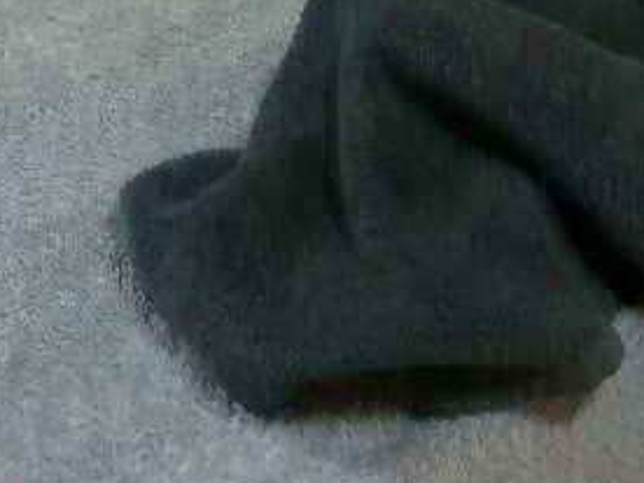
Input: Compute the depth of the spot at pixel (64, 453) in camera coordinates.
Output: 40.1 cm
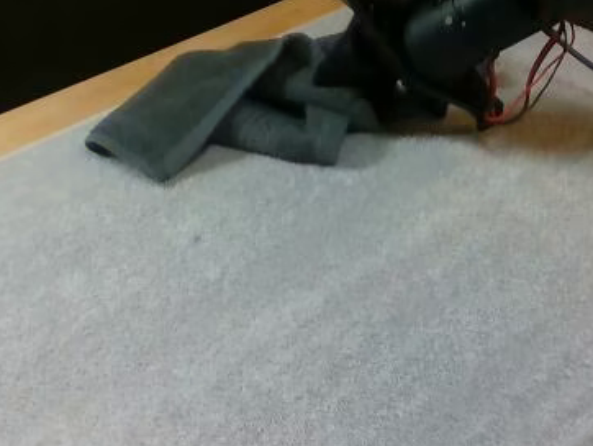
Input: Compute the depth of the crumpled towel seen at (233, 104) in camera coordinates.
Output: 69.1 cm
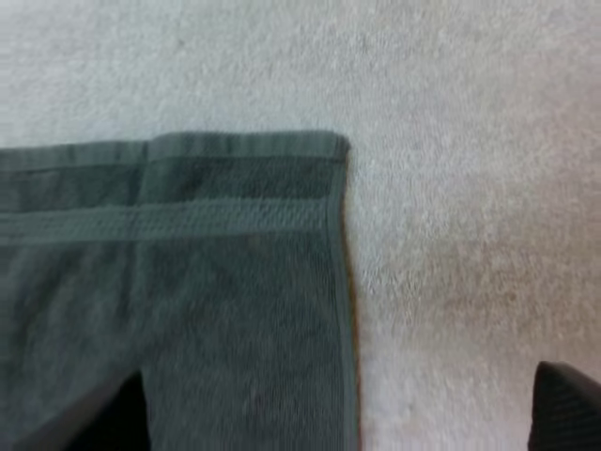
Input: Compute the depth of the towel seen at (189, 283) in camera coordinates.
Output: 36.9 cm
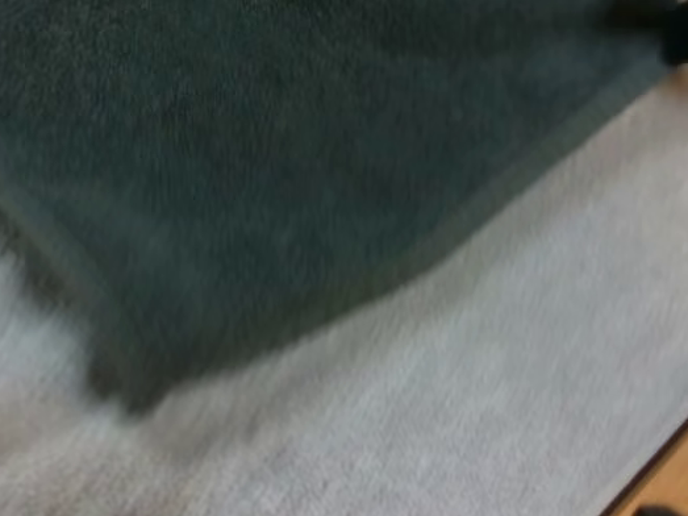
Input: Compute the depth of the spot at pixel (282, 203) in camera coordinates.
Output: 25.4 cm
